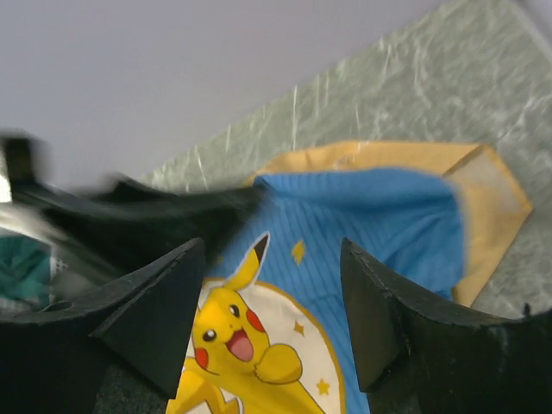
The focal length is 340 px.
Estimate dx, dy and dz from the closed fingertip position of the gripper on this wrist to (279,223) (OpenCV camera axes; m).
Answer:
(0.001, 0.005, 0.287)

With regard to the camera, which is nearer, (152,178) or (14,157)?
(14,157)

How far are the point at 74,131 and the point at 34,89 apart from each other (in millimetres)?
105

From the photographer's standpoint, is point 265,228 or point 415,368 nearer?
point 415,368

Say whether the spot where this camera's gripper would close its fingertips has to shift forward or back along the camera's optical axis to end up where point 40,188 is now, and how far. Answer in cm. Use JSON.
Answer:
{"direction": "forward", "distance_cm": 4.8}

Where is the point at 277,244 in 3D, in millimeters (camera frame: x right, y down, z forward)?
(-7, 49, 426)

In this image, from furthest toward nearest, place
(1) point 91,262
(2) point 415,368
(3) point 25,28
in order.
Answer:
(3) point 25,28 > (1) point 91,262 > (2) point 415,368

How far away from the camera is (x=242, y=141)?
2.108ft

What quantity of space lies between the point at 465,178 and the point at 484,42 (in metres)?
0.203

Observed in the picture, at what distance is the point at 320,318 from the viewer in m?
0.361

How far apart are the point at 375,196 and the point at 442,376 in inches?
12.90

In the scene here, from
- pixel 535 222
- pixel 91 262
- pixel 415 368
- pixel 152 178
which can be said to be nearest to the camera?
pixel 415 368

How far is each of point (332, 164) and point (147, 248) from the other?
0.382 metres

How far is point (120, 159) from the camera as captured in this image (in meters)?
0.713

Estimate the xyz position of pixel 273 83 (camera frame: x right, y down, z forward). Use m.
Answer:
(-0.016, -0.217, 0.603)

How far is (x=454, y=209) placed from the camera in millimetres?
341

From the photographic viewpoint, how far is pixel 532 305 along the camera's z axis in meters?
0.359

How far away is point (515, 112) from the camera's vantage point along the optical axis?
0.423m

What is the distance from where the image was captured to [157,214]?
0.181m

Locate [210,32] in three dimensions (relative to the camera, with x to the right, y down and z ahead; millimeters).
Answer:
(-106, -253, 493)

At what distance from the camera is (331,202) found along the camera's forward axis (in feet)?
1.337

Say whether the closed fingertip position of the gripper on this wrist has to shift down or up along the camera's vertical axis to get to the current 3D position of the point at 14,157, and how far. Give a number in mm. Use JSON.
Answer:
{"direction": "up", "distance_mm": 45}

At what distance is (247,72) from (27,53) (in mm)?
315

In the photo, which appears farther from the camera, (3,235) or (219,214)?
(3,235)

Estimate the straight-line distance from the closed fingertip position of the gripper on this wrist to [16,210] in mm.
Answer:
145

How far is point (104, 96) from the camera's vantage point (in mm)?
560

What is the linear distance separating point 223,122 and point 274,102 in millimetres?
112
